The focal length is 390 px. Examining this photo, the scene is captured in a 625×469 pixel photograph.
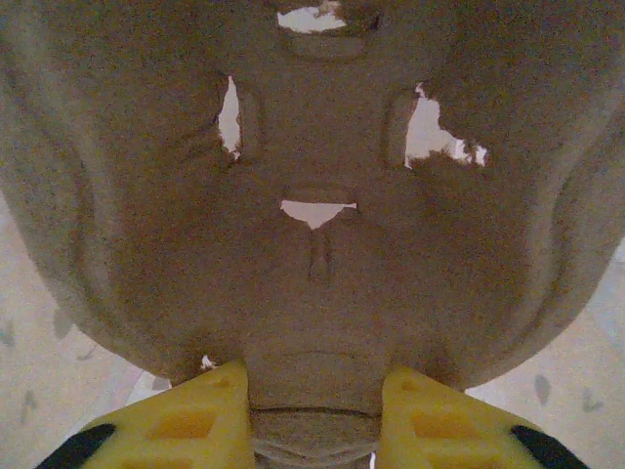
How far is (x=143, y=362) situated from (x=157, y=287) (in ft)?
0.053

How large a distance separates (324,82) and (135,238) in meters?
0.067

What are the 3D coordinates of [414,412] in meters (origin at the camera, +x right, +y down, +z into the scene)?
(0.018, 0.032, 0.069)

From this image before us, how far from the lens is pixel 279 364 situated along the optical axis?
0.266ft

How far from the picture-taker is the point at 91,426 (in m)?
0.063

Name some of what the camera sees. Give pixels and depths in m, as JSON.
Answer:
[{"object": "brown pulp cup carrier", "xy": [312, 194], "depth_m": 0.119}]

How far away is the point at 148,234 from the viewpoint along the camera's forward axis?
8.2 cm

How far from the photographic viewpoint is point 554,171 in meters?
0.066

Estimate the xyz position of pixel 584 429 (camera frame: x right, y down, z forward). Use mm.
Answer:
(155, 109, 217)

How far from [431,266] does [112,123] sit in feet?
0.255

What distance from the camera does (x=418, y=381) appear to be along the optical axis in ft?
0.261

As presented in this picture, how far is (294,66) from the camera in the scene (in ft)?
0.352

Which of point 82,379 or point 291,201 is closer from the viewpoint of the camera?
point 291,201

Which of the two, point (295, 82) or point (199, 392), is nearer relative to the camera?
point (199, 392)

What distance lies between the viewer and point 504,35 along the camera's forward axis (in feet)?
0.246

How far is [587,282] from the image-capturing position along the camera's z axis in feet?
0.234

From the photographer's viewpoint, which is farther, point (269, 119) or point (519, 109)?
point (269, 119)
